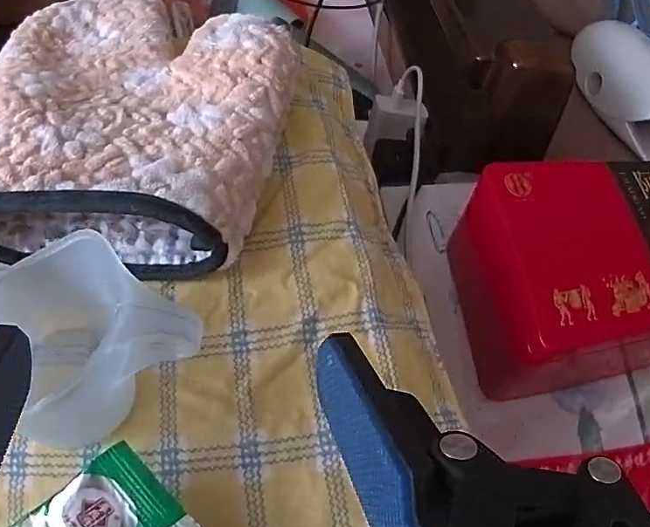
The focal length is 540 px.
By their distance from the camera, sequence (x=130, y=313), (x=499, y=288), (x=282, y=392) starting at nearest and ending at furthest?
1. (x=130, y=313)
2. (x=282, y=392)
3. (x=499, y=288)

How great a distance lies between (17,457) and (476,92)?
395 millimetres

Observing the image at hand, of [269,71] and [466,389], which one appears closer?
[269,71]

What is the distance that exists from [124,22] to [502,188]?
0.238 metres

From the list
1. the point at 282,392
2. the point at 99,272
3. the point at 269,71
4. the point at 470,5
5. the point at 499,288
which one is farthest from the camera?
the point at 470,5

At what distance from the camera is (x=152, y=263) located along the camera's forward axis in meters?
0.218

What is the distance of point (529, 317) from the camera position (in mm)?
251

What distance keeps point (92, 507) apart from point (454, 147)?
0.385 metres

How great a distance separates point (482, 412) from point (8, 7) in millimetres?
718

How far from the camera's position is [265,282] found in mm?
224

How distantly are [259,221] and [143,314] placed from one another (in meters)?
0.112

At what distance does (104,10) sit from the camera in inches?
11.07

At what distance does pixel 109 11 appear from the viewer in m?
0.280

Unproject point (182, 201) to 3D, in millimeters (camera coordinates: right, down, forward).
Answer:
(-52, -22, 190)

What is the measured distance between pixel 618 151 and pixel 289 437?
22.59 inches

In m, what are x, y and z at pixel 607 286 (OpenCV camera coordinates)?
(0.154, 0.017, 0.260)

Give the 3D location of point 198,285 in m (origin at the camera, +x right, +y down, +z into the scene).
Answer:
(-0.052, 0.010, 0.220)

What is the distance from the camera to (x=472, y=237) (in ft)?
1.014

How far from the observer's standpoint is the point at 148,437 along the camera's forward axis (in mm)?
183

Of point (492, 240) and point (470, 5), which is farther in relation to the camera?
point (470, 5)

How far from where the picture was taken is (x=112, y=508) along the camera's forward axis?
0.153 meters

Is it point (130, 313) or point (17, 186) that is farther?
point (17, 186)

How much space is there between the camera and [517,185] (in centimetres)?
28.8
